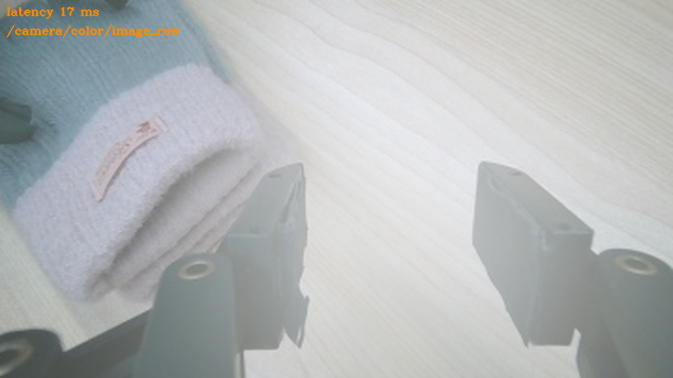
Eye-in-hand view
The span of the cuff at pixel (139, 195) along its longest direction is 8.1cm.
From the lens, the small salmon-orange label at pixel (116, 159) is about 12.9cm away.
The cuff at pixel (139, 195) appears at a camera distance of 12.1cm.
